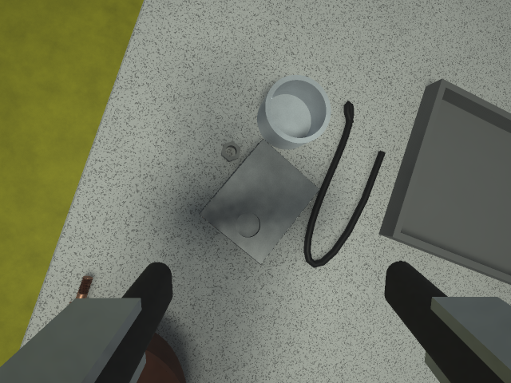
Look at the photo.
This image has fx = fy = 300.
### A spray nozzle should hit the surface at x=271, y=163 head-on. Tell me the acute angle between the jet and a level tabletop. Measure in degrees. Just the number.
90

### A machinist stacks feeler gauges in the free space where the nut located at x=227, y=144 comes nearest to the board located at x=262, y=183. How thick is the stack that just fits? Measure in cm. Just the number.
0.5

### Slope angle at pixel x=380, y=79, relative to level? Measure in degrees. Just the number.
0

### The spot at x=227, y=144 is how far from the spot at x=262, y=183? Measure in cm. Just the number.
4.7

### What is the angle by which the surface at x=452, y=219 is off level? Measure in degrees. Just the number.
0

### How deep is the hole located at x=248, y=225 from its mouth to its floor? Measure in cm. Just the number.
0.4

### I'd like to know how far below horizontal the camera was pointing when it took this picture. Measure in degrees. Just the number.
79

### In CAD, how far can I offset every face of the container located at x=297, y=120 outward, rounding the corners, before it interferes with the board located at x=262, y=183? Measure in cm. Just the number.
0.5

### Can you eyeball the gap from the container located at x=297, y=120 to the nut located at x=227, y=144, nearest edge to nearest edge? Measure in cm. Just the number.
2.6

